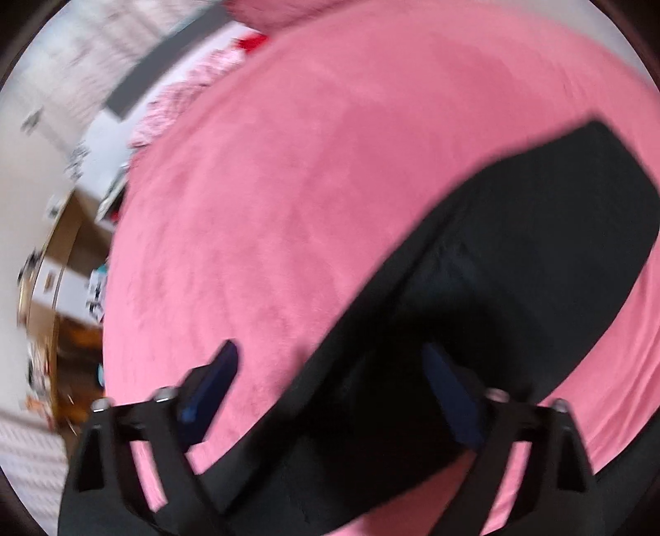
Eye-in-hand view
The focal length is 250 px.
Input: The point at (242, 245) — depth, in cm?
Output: 25.3 centimetres
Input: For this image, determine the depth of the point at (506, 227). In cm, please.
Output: 15.4 centimetres
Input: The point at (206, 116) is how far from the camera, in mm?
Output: 523 millimetres
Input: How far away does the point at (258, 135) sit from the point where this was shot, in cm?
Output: 33.3 centimetres
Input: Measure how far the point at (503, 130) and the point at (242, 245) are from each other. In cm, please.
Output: 29.8 centimetres
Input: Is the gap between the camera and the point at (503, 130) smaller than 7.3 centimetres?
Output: no
